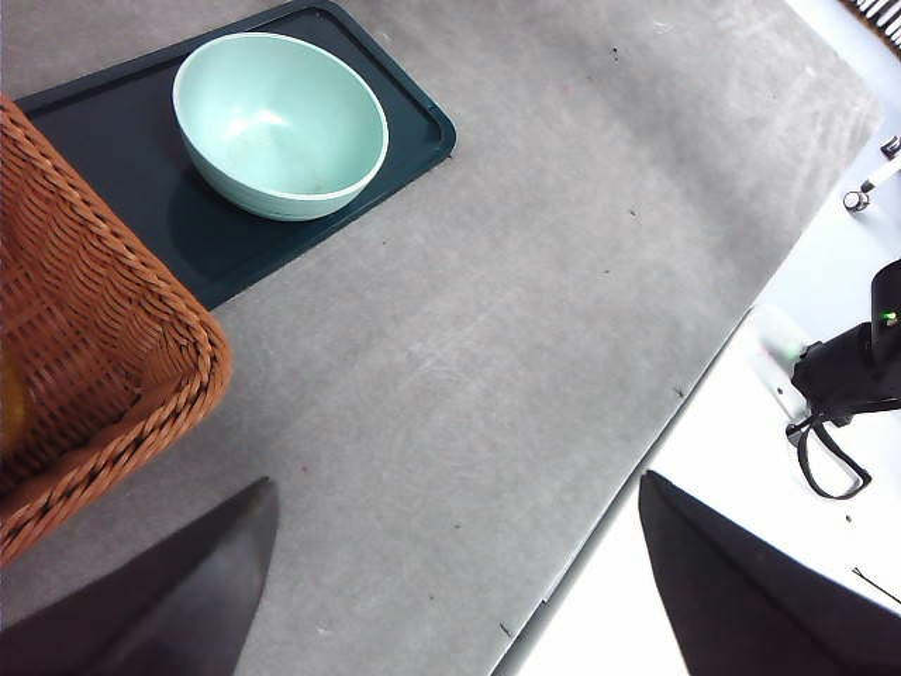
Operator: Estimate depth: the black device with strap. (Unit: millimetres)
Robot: 471 mm
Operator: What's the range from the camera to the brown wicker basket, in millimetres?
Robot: 323 mm
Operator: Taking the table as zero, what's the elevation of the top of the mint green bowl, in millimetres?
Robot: 59 mm
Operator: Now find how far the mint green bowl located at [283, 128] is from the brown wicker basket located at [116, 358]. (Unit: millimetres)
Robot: 191 mm
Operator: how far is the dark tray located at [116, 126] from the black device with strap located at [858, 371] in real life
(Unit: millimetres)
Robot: 528 mm
